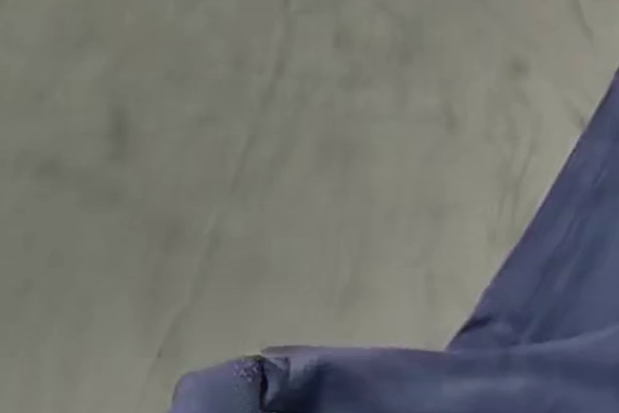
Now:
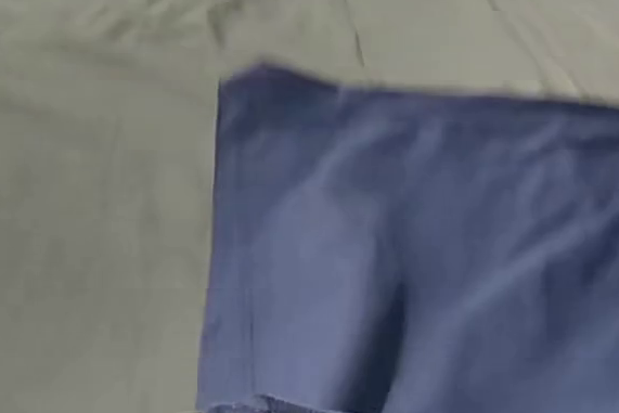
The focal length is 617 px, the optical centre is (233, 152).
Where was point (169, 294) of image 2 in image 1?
[376, 114]
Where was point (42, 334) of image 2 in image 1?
[231, 144]
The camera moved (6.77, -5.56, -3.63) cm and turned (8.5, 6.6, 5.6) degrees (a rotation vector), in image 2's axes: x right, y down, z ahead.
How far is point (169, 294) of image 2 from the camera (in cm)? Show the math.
Same point in image 1: (376, 114)
Lens distortion: small
Corrected for the turn = (376, 114) rotated by (-8.5, -6.6, -5.6) degrees = (303, 195)
Shift in x = 303 - 169 = 134 px
Pixels from centre = 303 - 233 = 70 px
Depth = (focal length * move right - pixels from centre * move ahead) / shift = (617 * 6.77 - 70 * (-3.63)) / 134 = (4177.09 - (-254.1)) / 134 = 4431.19 / 134 = 33.1 cm
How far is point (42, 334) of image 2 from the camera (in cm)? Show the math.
Same point in image 1: (231, 144)
Lens distortion: too large to triangulate
Estimated depth ~ 29.7 cm
